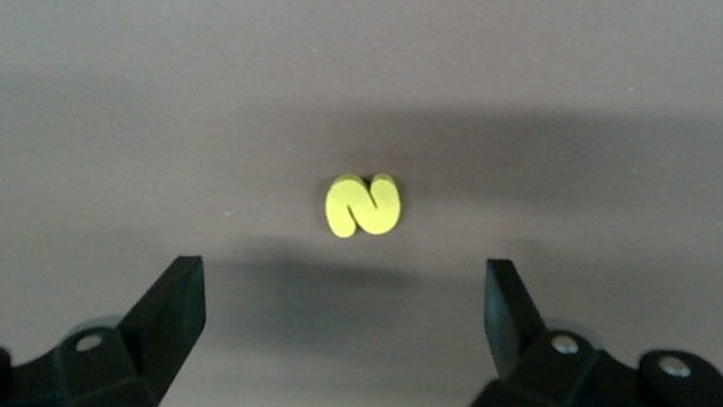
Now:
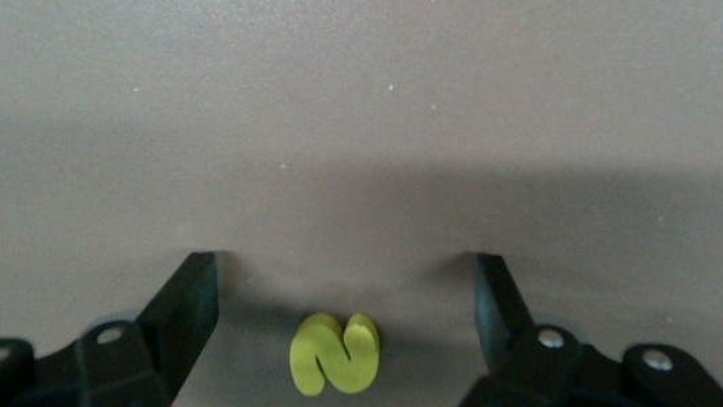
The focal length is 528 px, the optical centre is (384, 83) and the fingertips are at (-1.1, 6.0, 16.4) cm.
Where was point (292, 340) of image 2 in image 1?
[327, 194]
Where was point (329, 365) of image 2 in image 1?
[359, 212]
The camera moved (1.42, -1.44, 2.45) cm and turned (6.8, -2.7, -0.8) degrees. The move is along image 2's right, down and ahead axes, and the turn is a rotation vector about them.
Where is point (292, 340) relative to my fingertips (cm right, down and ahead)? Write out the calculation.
Same point in image 1: (327, 194)
Lens distortion: small
With the camera's turn undone = (327, 194) rotated by (-6.8, 2.7, 0.8) degrees = (349, 260)
Shift in y = 260 - 340 = -80 px
Pixels from centre = 260 - 83 = 177 px
Depth = (focal length · move down - pixels from centre · move ahead) / shift = (528 · (-1.44) - 177 · 2.45) / (-80) = (-760.32 - 433.65) / (-80) = -1193.97 / (-80) = 14.9 cm
Right of the camera = (x - centre x) · depth / focal length = (292 - 384) · 14.9 / 528 = -2.6 cm
Down from the camera = (y - centre y) · depth / focal length = (340 - 83) · 14.9 / 528 = 7.3 cm
Offset = (right, down, depth) - fingertips = (-2.6, 7.3, 14.9) - (-1.1, 6.0, 16.4) = (-1.5, 1.3, -1.5) cm
Between the fingers? maybe
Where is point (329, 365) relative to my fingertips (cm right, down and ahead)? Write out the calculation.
Same point in image 1: (359, 212)
Lens distortion: small
With the camera's turn undone = (359, 212) rotated by (-6.8, 2.7, 0.8) degrees = (381, 280)
Shift in y = 280 - 365 = -85 px
Pixels from centre = 280 - 83 = 197 px
Depth = (focal length · move down - pixels from centre · move ahead) / shift = (528 · (-1.44) - 197 · 2.45) / (-85) = (-760.32 - 482.65) / (-85) = -1242.97 / (-85) = 14.6 cm
Right of the camera = (x - centre x) · depth / focal length = (329 - 384) · 14.6 / 528 = -1.5 cm
Down from the camera = (y - centre y) · depth / focal length = (365 - 83) · 14.6 / 528 = 7.8 cm
Offset = (right, down, depth) - fingertips = (-1.5, 7.8, 14.6) - (-1.1, 6.0, 16.4) = (-0.4, 1.8, -1.8) cm
Between the fingers? maybe
